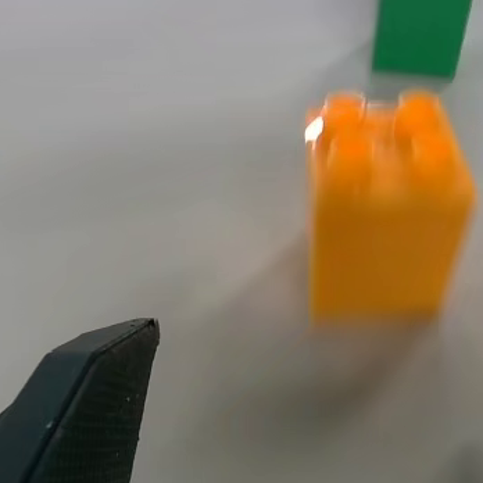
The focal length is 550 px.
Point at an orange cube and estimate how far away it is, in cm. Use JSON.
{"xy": [393, 188], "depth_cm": 11.3}
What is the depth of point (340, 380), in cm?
12.8
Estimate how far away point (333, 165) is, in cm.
11.4
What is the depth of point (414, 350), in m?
0.132
